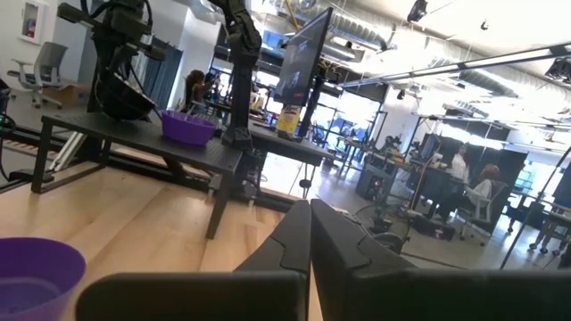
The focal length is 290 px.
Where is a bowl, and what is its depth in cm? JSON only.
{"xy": [187, 129], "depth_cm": 57.7}
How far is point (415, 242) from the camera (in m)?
3.173
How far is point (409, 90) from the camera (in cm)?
446.1
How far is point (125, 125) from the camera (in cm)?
57.3
